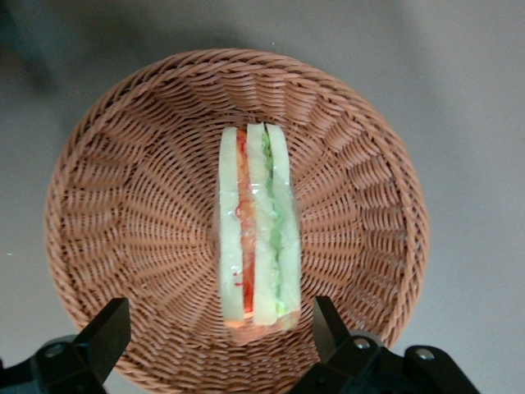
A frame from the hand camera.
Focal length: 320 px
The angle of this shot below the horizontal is 79°.
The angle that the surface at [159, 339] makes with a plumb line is 36°.
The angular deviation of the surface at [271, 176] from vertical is 38°.
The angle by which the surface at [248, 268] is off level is 33°.
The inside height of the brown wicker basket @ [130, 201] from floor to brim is 1.7 inches.
